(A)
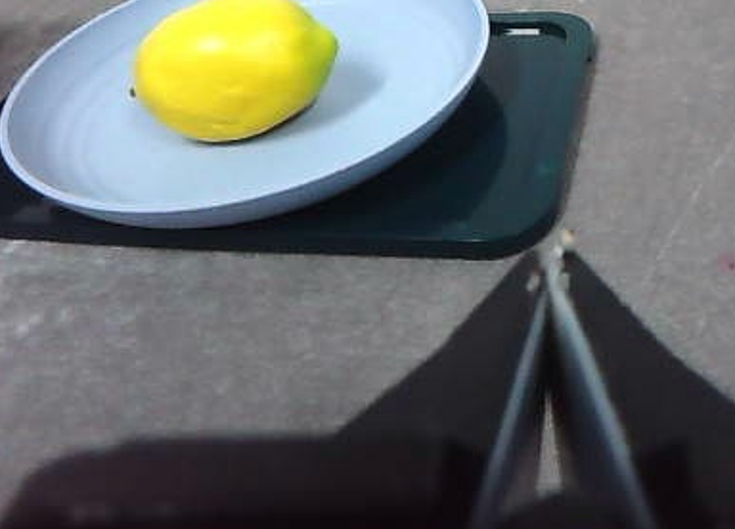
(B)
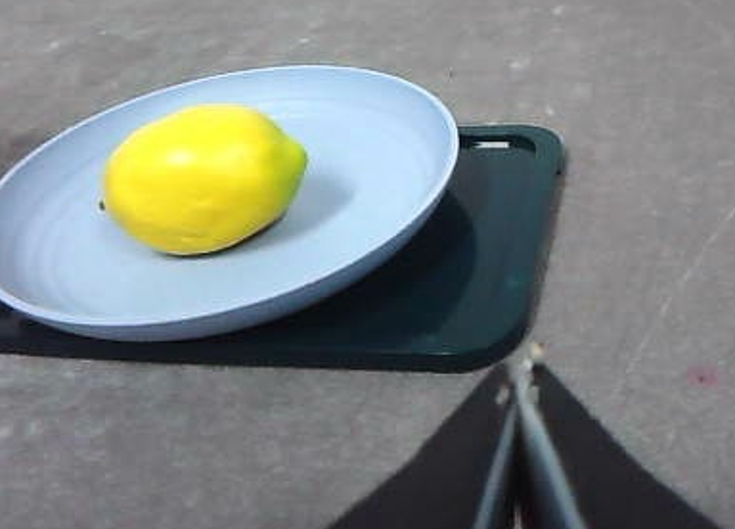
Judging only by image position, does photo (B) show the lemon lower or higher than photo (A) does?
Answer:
Lower
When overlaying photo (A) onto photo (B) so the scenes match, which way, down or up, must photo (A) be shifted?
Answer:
Down
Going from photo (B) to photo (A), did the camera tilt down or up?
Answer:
Down
